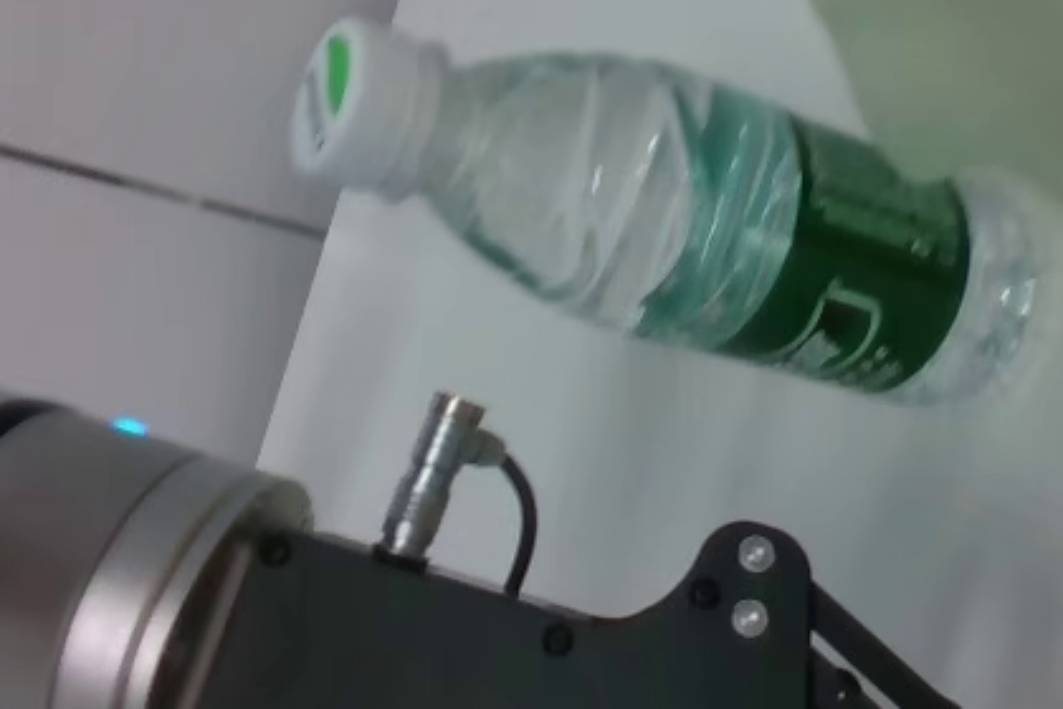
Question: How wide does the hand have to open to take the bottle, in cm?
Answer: Probably around 5.7cm.

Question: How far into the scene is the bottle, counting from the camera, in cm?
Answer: Looks like 32.1cm.

